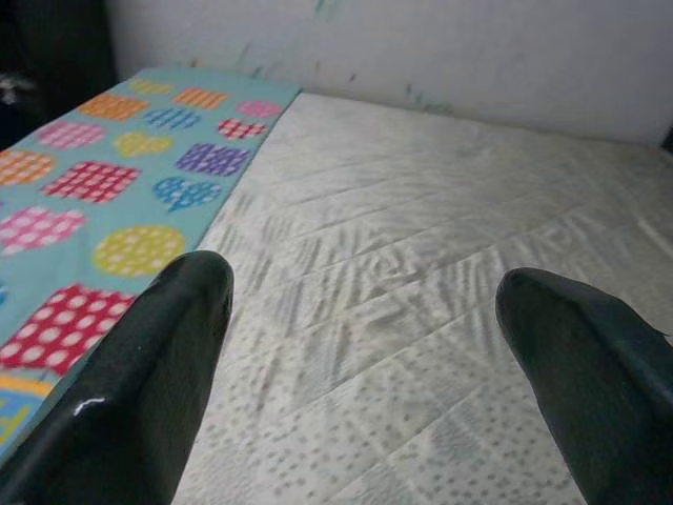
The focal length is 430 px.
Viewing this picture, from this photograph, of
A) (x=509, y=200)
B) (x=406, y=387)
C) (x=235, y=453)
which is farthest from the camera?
(x=509, y=200)

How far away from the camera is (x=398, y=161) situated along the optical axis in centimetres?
102.9

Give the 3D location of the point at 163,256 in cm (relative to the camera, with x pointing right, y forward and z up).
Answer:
(-26.6, 64.4, -0.8)

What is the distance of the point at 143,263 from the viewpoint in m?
0.63

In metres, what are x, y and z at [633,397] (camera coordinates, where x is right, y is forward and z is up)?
(0.042, 0.061, -0.021)

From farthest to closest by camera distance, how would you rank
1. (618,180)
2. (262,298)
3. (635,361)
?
(618,180) → (262,298) → (635,361)

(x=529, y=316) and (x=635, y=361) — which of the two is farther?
(x=529, y=316)

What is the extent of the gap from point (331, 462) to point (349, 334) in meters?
0.17

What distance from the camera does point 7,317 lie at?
0.52 m

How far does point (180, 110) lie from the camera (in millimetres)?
1083

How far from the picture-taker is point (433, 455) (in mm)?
441

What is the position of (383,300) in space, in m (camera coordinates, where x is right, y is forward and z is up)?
(0.063, 0.624, -0.072)

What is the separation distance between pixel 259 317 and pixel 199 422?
1.618ft

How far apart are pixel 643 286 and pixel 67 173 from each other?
1060 millimetres

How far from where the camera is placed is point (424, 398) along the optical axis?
0.50 m

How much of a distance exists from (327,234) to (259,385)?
32.2 cm

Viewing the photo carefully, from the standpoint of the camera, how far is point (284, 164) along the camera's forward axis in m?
0.93

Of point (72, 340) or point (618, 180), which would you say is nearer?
point (72, 340)

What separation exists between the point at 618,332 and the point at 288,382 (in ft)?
1.50

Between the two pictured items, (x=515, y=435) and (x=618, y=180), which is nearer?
(x=515, y=435)

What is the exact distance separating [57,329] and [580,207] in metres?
1.00

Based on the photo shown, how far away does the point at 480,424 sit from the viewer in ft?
1.57

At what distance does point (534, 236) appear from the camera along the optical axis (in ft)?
2.73
